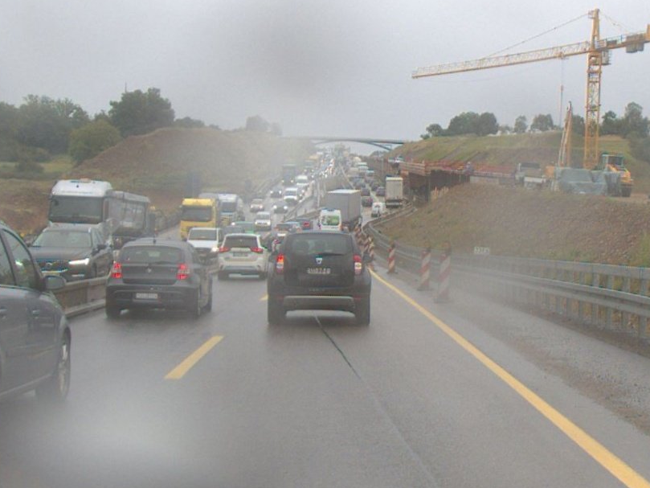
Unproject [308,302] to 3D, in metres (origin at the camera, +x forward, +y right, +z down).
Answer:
(21.85, -0.26, 0.93)

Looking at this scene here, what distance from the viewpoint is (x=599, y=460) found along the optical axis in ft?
30.2

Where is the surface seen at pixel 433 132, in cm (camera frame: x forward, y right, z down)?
(4112, 347, -339)

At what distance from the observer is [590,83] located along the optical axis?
9226 mm

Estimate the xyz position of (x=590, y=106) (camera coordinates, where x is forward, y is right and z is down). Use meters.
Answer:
(9.15, 1.89, -0.93)

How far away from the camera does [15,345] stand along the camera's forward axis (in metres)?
7.95

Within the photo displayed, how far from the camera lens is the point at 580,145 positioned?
30.5 ft

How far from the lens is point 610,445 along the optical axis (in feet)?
30.4

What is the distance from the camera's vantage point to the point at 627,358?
9.23 metres

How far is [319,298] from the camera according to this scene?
21722 mm

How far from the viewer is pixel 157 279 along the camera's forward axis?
2308 cm

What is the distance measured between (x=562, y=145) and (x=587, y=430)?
2.42 metres

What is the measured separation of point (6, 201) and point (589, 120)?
4108mm

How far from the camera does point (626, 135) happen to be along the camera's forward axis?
9202 millimetres
